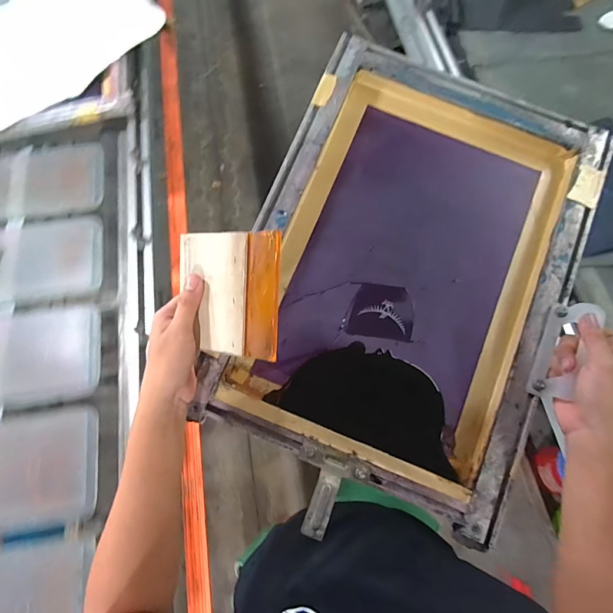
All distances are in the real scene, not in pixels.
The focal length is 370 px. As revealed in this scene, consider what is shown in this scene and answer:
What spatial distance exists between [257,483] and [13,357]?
2.996ft

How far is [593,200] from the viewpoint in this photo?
1.702ft

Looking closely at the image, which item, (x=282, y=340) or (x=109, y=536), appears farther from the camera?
(x=282, y=340)

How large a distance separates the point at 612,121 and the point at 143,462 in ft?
4.653

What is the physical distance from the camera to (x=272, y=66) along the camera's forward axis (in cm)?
227.7

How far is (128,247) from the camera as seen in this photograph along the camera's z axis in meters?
0.807

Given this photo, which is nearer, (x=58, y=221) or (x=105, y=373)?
(x=105, y=373)

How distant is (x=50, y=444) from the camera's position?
0.638m

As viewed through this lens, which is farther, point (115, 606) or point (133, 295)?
point (133, 295)

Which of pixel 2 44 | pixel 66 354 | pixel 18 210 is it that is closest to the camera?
pixel 66 354

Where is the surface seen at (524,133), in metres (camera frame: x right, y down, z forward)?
(0.285, -0.224, 0.533)

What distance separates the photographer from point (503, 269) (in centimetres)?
51.1

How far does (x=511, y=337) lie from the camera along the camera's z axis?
0.475 m

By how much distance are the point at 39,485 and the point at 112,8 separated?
1229mm

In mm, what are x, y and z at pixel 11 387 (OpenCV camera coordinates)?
(-589, 164, 690)

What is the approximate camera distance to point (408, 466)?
0.420 metres

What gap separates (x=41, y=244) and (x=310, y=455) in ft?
2.648

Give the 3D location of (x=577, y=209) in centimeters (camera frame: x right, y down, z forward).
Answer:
(34.3, -12.0, 51.0)

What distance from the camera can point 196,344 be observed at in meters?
0.379

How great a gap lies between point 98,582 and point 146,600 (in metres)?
0.049

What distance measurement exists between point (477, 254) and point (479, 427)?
0.229 metres

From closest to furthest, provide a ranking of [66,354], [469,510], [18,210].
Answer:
1. [469,510]
2. [66,354]
3. [18,210]

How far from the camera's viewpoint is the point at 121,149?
941 mm
